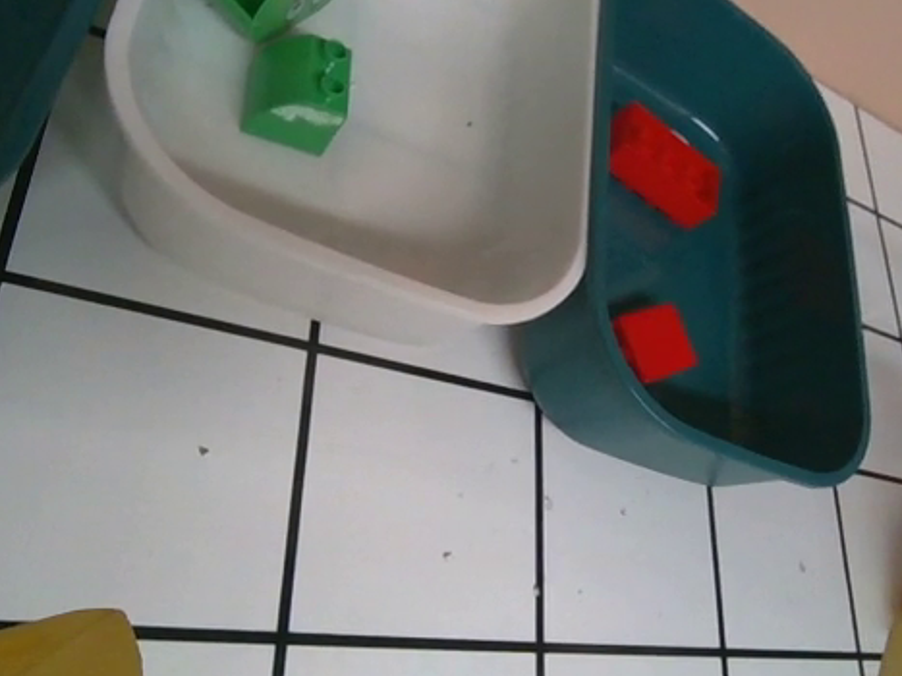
To place the green lego at (x=302, y=72) at the white tub at (x=439, y=221), which direction across the image would it travel, left or right? -> right
if the fingers only open to 2 centimeters, is the green lego at (x=302, y=72) too wide for them? Reply YES or NO. -> YES
In the frame, which way do you look from the white tub at (x=439, y=221) to find the green lego at (x=302, y=72): down or up? -> up
